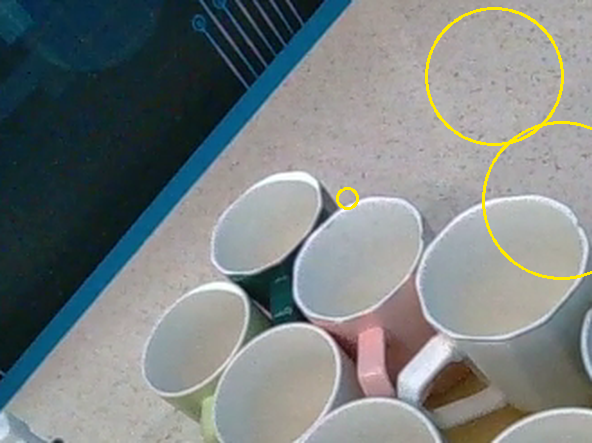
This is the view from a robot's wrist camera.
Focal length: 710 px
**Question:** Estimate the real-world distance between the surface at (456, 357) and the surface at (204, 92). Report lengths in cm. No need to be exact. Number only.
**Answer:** 58

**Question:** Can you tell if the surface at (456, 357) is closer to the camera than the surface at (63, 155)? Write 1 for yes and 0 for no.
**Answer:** 1

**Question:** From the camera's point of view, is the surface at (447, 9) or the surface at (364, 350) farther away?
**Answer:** surface at (447, 9)

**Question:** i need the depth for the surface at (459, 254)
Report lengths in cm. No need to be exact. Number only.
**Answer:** 36

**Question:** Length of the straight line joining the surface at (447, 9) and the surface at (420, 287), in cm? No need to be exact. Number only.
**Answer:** 47

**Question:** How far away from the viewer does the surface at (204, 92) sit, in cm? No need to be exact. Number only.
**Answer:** 84

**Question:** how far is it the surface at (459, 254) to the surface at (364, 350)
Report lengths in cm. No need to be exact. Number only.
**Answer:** 7

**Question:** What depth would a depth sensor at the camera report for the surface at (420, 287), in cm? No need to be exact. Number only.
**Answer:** 34

